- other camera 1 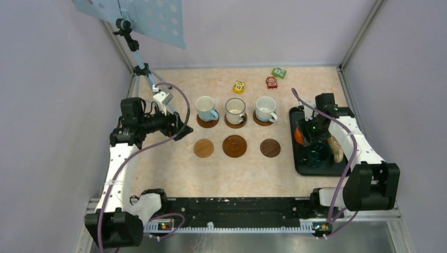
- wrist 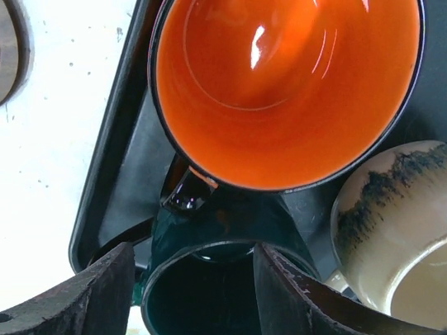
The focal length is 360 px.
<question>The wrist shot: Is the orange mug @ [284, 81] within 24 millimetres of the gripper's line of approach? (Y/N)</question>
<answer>N</answer>
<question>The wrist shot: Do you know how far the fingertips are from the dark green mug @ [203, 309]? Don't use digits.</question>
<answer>seventy-two millimetres</answer>
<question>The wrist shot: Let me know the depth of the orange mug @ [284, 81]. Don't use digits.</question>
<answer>one hundred eighty-two millimetres</answer>
